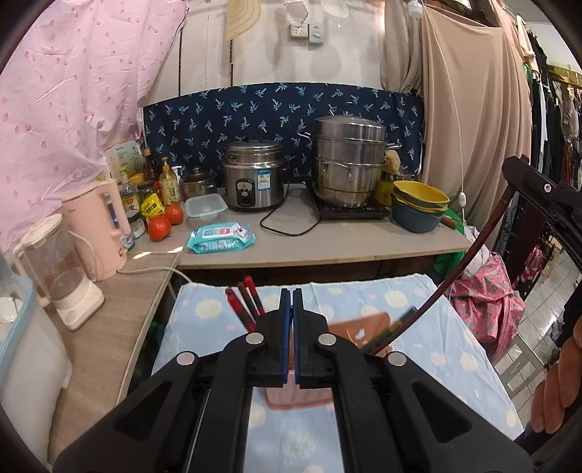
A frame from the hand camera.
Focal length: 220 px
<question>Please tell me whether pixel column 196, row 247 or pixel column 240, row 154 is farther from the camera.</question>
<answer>Pixel column 240, row 154 is the more distant one.</answer>
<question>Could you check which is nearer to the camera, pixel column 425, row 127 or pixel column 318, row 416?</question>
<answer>Pixel column 318, row 416 is nearer.</answer>
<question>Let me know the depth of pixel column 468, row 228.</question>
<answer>90.5cm.</answer>
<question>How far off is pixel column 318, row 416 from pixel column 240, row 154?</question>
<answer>roughly 79.3cm</answer>
